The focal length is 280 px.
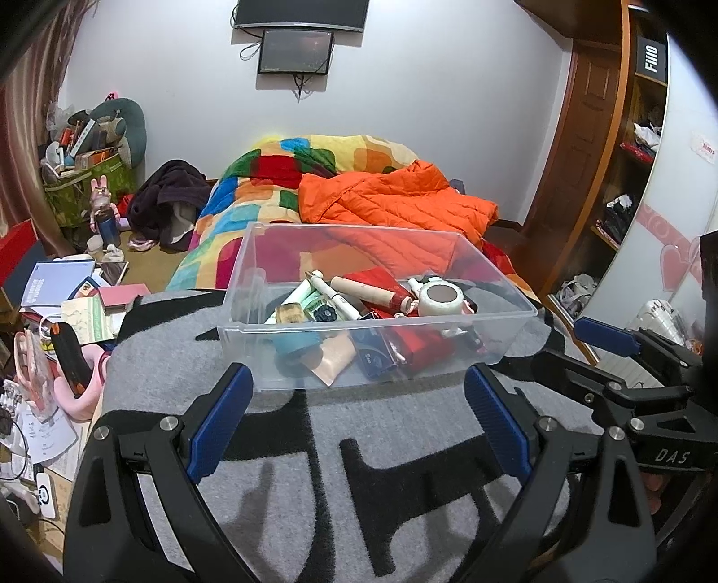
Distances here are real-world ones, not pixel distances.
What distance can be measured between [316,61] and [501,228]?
2053 mm

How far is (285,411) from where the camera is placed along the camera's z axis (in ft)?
0.615

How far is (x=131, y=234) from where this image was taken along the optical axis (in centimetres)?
79.2

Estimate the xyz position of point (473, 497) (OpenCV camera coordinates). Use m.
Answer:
(0.079, 0.145, 0.139)

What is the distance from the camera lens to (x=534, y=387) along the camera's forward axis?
0.232 meters

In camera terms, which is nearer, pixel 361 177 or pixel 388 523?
pixel 388 523

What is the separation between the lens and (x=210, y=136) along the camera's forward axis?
131.6cm

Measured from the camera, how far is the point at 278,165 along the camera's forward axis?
75.2 centimetres

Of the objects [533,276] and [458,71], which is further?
[533,276]

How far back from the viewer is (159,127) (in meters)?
1.137

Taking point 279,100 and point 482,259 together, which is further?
point 279,100

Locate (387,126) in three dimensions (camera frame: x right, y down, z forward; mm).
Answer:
(184, -1053, 1551)

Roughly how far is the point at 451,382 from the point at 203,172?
1833 millimetres

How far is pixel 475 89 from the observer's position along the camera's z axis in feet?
4.664

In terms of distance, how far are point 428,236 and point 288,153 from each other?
0.666m

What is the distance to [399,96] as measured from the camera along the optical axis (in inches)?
55.80

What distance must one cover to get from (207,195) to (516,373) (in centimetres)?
94.7

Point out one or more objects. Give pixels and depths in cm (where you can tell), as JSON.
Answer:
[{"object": "green tube", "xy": [299, 296]}, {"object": "white pen", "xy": [334, 296], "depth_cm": 26.6}, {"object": "white tape roll", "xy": [442, 302], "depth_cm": 22.3}, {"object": "wooden wardrobe", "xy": [584, 135]}, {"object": "clear plastic bin", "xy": [479, 338]}, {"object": "multicoloured quilt", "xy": [251, 197], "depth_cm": 67.8}]
